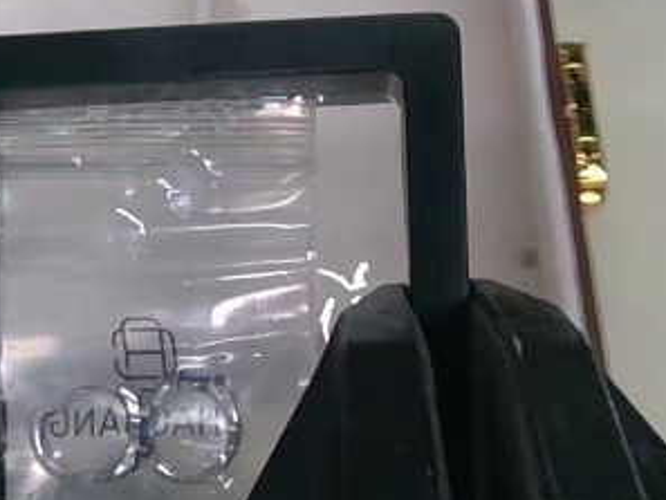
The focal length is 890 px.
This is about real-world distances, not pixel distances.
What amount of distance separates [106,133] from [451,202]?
0.044 metres

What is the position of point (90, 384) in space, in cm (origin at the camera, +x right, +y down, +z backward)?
(-3.0, 1.6, -11.0)

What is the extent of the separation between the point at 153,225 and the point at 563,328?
0.172 feet

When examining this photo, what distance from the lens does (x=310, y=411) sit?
0.246ft

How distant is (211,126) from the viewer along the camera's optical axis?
10.9 cm

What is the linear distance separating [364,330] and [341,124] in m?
0.036

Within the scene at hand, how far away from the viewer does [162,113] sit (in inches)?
4.33

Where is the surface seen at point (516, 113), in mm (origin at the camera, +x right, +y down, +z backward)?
(49, -37, -235)

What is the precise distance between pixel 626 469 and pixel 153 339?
0.062 m

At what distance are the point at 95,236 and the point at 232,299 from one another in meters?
0.019

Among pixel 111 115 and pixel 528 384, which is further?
pixel 111 115

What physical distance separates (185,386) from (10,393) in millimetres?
22

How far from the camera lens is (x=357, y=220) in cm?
11.0

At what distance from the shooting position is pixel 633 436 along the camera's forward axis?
0.070 metres

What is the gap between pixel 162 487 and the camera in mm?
108

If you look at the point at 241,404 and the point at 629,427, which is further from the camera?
the point at 241,404

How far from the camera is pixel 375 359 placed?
0.253ft

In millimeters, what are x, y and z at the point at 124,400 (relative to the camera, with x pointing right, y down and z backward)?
(-25, 18, -109)

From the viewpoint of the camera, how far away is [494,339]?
0.277 ft

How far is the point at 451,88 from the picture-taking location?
4.02 inches

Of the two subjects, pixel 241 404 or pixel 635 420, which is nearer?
pixel 635 420
